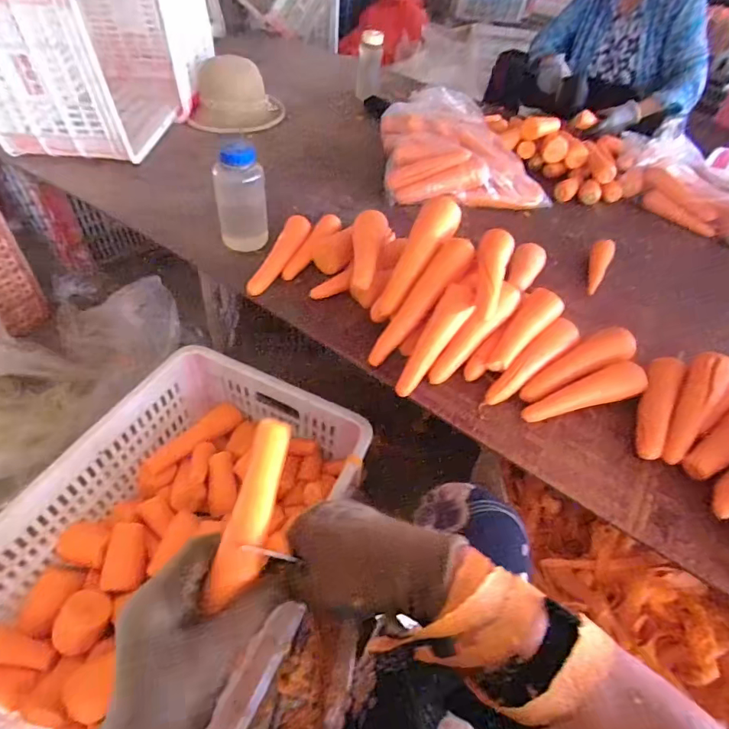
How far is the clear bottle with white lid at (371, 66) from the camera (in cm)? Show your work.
Edges: (368, 29), (363, 102)
Real size ≈ 21.4 cm
Size in the image = √((368 - 363)² + (102 - 29)²) = 73 px
Focal length ≈ 460 px
Depth = focal length × real size / size in the image = 460 × 21.4 / 73 = 134.8 cm
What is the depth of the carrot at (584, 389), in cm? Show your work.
Edges: (522, 410), (647, 376)
Real size ≈ 18.2 cm
Size in the image = √((647 - 522)² + (410 - 376)²) = 130 px
Depth = focal length × real size / size in the image = 460 × 18.2 / 130 = 64.4 cm
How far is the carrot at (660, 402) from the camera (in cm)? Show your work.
Edges: (669, 356), (641, 459)
Real size ≈ 14.8 cm
Size in the image = √((669 - 641)² + (459 - 356)²) = 107 px
Depth = focal length × real size / size in the image = 460 × 14.8 / 107 = 63.6 cm
